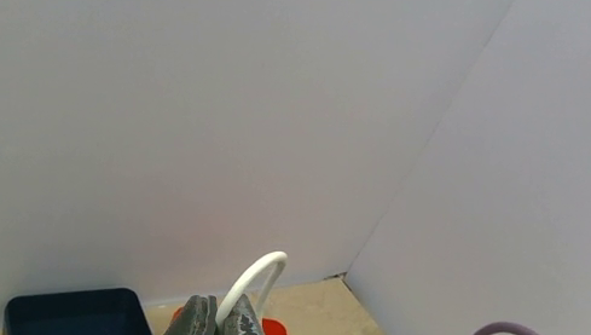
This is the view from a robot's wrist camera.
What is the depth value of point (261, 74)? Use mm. The depth is 667 mm.
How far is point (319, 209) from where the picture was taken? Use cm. It's roughly 91.8 cm from the lens.
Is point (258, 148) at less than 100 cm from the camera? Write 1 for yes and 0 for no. 1
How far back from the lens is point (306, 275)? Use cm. It's 102.8 cm away.
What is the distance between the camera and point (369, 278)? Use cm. It's roughly 107.6 cm from the lens.
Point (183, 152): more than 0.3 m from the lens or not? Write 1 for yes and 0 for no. 1
